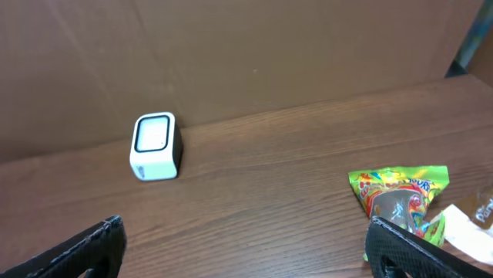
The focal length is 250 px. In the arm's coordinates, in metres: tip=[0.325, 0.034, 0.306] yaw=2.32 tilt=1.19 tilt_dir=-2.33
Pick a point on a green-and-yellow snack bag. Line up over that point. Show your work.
Green-and-yellow snack bag: at (397, 196)
Spot straight below the gripper: below the image
Gap right in the image: about 0.181 m
Gap up in the image: about 0.143 m
Image right, in the arm's axes = (cos(yaw), sin(yaw)) = (cos(2.32), sin(2.32)) = (-0.681, 0.732)
Image up, in the arm's axes = (-sin(yaw), cos(yaw)) = (-0.732, -0.681)
Move = gap right * image right + gap up * image up = 0.181 * (-0.681, 0.732) + 0.143 * (-0.732, -0.681) = (-0.228, 0.035) m
Target = tip + move = (0.325, 0.034) + (-0.228, 0.035) = (0.097, 0.069) m
Length of the move = sqrt((-0.228)^2 + 0.035^2) = 0.231 m
Lined up already (within 0.02 m)? 0.231 >= 0.02, so no
